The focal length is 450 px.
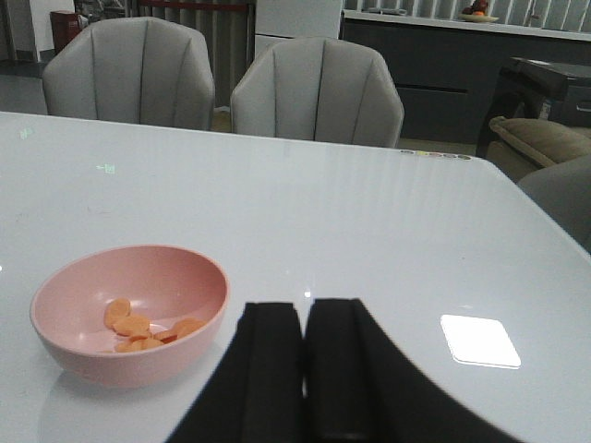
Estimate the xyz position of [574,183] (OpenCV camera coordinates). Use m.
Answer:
(0.451, -0.044, 0.733)

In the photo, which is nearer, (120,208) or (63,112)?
(120,208)

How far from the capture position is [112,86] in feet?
4.318

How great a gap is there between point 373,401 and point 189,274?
32.8 cm

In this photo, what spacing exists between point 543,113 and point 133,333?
1691 mm

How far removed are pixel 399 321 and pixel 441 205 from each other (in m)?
0.308

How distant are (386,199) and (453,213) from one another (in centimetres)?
9.7

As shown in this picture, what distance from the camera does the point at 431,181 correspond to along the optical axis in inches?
30.11

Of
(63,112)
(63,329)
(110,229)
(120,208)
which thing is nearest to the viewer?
(63,329)

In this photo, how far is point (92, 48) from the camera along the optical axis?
1282 mm

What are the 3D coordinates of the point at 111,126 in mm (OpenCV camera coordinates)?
(-356, -165, 898)

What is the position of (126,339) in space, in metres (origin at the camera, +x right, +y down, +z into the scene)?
(-0.132, 0.102, 0.362)

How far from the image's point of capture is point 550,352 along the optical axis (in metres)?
0.404

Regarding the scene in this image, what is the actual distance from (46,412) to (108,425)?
0.044m

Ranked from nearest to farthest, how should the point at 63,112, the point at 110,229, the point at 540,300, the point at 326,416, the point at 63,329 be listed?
1. the point at 326,416
2. the point at 63,329
3. the point at 540,300
4. the point at 110,229
5. the point at 63,112

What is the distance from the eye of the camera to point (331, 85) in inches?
50.78

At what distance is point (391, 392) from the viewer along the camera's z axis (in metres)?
0.077

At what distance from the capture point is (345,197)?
0.679 metres

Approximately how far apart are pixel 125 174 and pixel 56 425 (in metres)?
0.448

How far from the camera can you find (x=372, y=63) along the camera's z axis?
125.9 cm

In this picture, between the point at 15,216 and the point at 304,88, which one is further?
the point at 304,88

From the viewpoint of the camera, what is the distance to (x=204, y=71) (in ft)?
4.119

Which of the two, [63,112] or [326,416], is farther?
[63,112]
